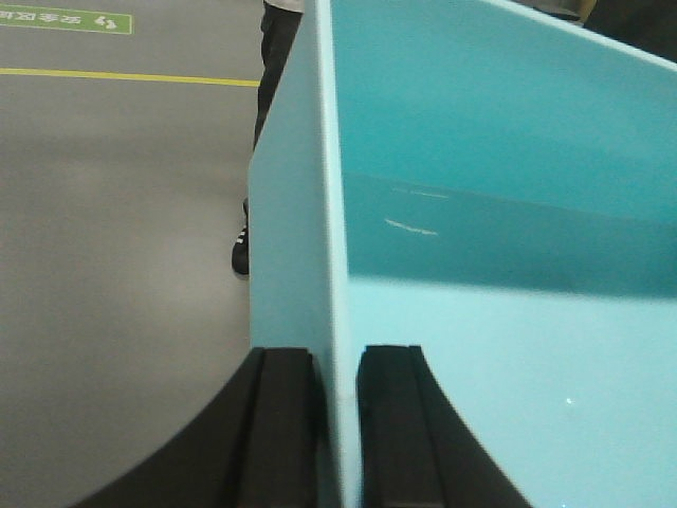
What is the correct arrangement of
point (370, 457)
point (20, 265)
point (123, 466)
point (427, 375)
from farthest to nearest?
point (20, 265) → point (123, 466) → point (427, 375) → point (370, 457)

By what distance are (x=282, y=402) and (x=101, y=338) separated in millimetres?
1487

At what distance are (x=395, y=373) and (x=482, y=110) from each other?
0.20 m

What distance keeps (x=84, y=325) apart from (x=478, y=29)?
1.42 metres

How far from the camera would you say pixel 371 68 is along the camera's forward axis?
23.4 cm

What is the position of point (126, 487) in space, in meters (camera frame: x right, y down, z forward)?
(-0.027, 0.035, 0.071)

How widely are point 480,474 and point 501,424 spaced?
0.18 meters

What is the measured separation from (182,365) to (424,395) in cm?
137.8

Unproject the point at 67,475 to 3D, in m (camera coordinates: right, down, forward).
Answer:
(-0.551, 0.527, 1.124)

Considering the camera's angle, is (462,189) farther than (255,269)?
Yes

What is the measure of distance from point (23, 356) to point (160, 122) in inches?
37.50

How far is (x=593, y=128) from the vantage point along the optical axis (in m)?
0.28

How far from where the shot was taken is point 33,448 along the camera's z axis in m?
1.25

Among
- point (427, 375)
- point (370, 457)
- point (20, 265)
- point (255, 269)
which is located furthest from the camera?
point (20, 265)

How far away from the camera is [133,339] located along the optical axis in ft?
4.48

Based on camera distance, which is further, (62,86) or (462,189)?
(62,86)

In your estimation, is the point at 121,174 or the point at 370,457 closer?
the point at 370,457

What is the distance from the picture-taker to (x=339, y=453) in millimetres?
99

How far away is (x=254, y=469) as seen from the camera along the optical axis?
0.08 m

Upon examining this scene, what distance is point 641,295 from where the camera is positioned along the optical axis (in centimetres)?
29.5

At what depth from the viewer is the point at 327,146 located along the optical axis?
141 mm

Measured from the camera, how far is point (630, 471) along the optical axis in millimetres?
243

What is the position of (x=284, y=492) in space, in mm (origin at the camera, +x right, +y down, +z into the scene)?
(-6, 38, 75)
